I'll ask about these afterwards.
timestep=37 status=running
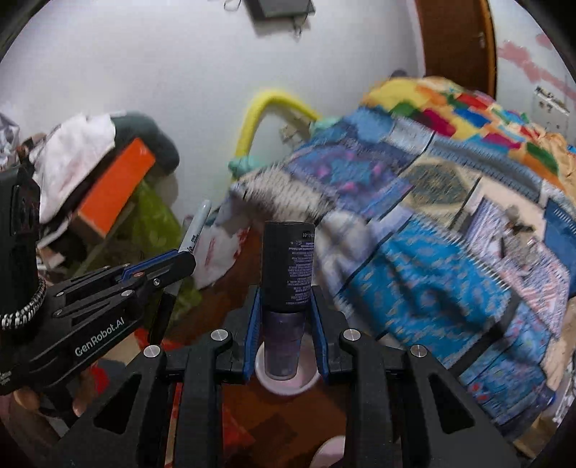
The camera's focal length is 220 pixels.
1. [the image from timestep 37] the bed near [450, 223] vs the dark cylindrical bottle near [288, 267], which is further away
The bed
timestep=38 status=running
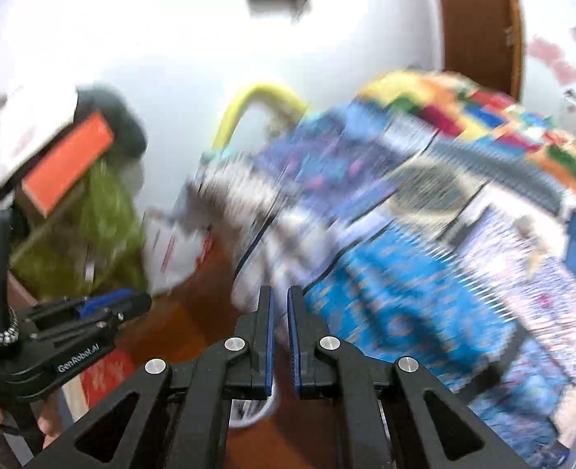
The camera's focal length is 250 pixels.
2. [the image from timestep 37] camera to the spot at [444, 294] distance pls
About 268mm
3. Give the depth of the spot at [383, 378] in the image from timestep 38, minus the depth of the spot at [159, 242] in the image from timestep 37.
-539mm
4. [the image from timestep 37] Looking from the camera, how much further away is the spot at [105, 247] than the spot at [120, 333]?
About 403mm
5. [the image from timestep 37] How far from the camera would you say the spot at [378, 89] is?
About 679mm
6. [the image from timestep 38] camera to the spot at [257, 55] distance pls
About 990mm
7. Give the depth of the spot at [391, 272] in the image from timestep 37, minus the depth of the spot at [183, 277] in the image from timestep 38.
-613mm
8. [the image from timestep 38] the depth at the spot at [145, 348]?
About 756mm
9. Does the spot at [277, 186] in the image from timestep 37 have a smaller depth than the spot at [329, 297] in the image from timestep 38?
No
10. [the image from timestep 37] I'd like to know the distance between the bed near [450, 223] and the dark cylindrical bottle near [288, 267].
About 385mm
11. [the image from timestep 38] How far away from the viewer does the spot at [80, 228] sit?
About 493mm
